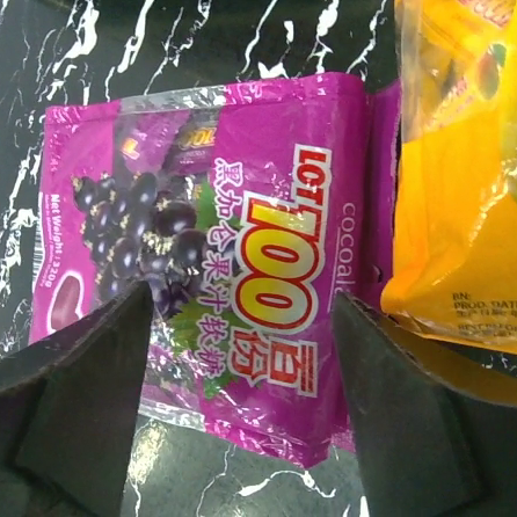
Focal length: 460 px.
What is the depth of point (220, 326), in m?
0.143
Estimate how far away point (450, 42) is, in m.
0.109
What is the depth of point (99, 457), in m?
0.098
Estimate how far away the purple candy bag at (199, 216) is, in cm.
15.7
